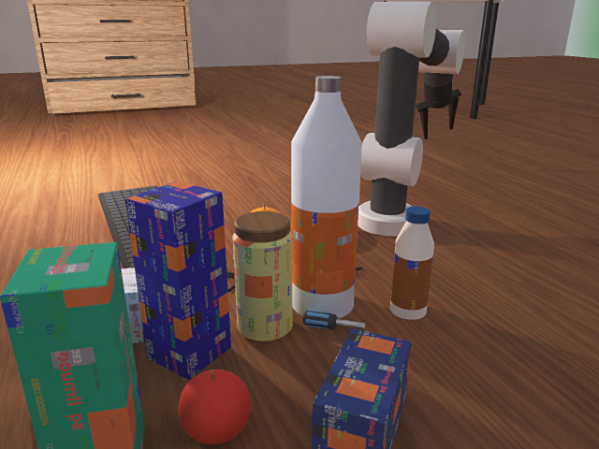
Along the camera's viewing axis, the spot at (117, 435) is 0.408 m out.
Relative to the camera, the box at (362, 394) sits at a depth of 0.440 m.
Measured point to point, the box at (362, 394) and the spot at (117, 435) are 0.206 m apart.
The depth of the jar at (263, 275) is 0.590 m.
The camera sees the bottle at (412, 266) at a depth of 0.650 m.
